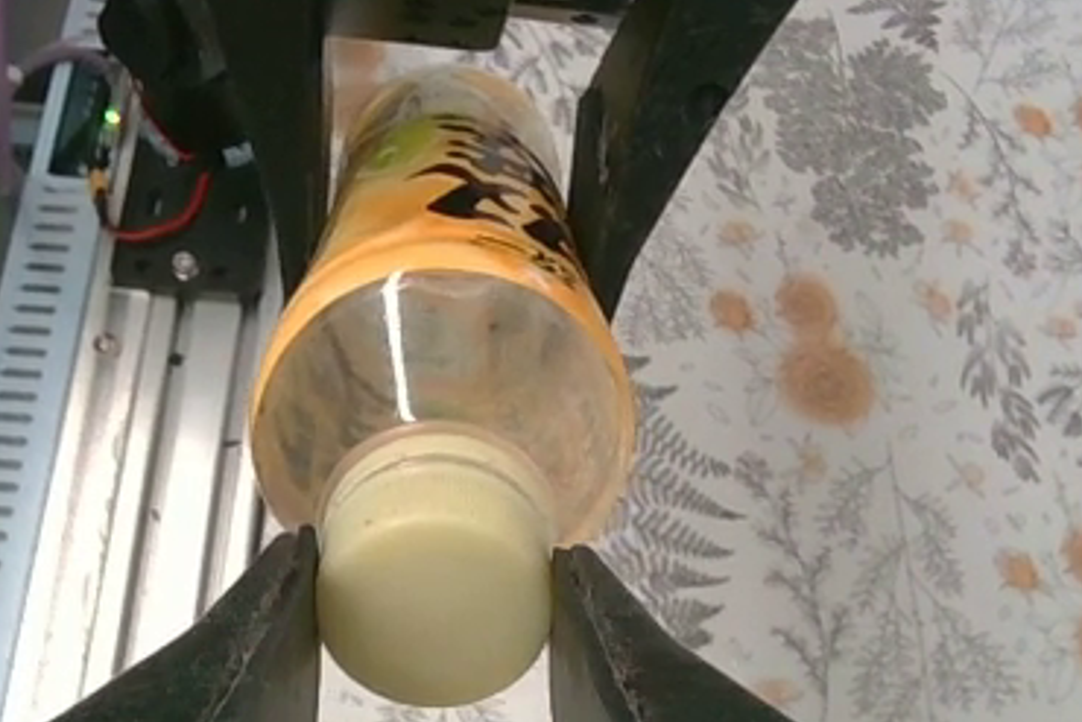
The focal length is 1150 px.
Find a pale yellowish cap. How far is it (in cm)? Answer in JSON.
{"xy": [431, 577], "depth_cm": 13.9}
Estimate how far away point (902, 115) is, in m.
0.62
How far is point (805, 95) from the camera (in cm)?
61.7
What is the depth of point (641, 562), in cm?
50.1
